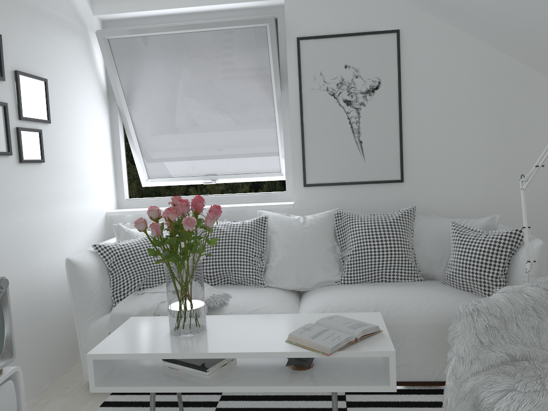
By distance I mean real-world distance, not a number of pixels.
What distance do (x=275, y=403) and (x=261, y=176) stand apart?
2.05 metres

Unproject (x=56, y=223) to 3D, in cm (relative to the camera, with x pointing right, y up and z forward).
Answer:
(-134, -11, 293)

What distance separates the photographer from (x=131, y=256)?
9.55ft

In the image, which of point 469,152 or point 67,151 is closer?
point 67,151

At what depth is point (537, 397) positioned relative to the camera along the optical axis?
56.8 inches

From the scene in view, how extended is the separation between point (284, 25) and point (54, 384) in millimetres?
2859

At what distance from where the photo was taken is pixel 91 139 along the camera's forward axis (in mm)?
3418

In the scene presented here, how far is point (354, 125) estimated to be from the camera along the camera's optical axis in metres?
3.42

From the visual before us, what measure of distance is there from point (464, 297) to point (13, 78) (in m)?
2.72

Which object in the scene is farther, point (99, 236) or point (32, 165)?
point (99, 236)

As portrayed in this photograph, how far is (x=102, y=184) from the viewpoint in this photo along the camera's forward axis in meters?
3.56

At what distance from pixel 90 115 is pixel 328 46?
5.85 feet

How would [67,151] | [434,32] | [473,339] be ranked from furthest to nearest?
[434,32]
[67,151]
[473,339]

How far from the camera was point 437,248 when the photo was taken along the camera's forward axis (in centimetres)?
293

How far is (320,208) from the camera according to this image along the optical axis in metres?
3.51

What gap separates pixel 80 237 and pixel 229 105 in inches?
58.1

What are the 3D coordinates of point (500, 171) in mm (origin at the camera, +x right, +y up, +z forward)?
(1601, 241, 3360)

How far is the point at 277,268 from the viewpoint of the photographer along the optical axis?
2989 millimetres

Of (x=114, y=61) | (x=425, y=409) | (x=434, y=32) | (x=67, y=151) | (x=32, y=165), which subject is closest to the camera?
(x=425, y=409)

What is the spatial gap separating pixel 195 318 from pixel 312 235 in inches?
47.5

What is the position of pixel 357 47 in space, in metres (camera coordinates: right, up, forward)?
(0.59, 1.12, 3.36)

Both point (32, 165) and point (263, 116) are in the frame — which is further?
point (263, 116)

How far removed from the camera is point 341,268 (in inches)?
118
